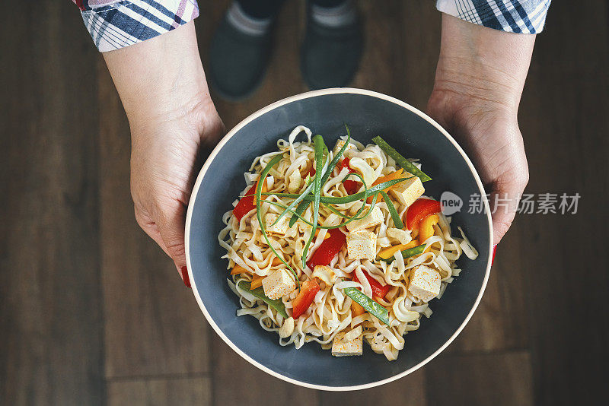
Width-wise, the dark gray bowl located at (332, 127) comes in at 22.1 centimetres.
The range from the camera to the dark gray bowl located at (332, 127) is 62.7 centimetres.
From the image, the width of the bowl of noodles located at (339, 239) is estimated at 21.9 centimetres.
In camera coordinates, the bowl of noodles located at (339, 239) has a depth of 61.1 centimetres.
